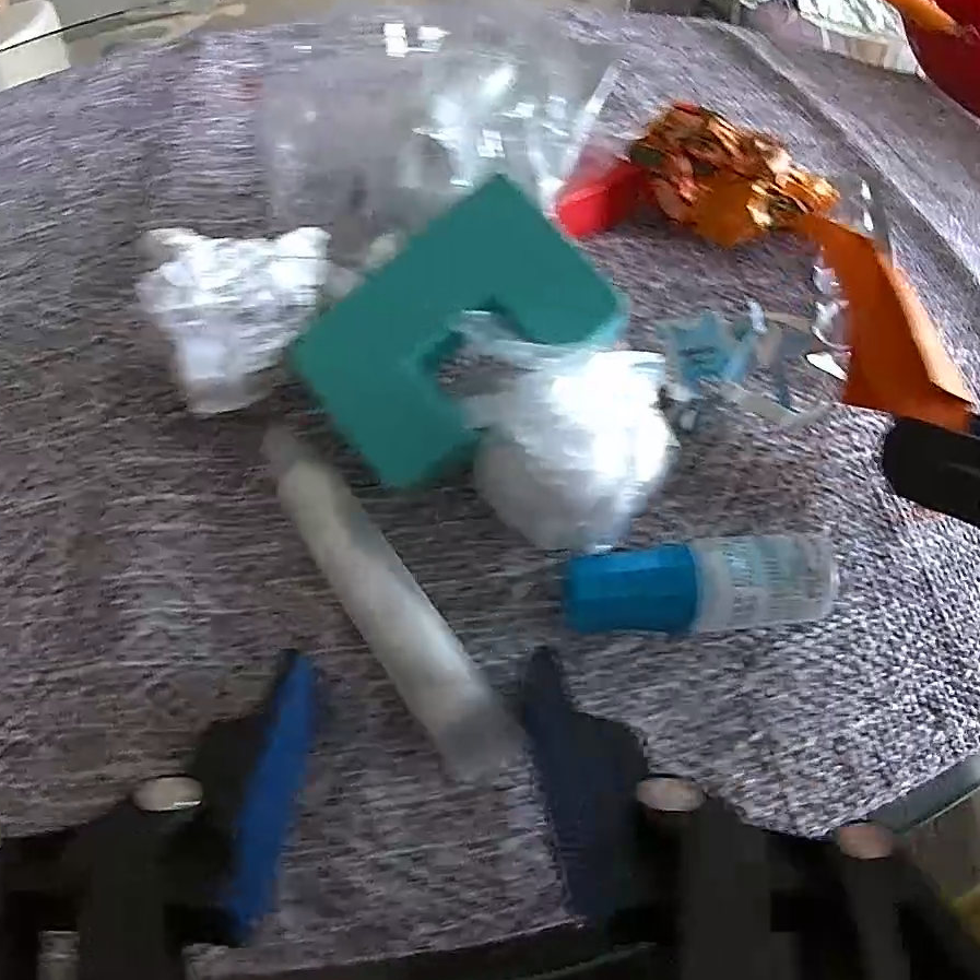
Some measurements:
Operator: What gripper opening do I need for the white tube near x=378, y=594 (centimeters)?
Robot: 1.5 centimeters.
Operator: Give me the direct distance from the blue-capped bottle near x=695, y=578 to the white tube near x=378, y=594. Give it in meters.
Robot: 0.061 meters.
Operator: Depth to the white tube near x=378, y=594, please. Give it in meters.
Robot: 0.129 meters.
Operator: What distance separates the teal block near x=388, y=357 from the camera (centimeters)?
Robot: 13.0 centimeters.
